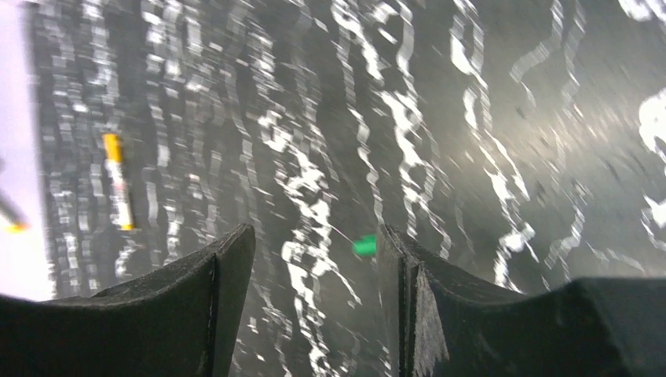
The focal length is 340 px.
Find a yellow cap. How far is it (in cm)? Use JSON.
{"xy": [111, 140], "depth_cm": 49.6}
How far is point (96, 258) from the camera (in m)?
0.53
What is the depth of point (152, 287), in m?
0.08
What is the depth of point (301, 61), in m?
0.32
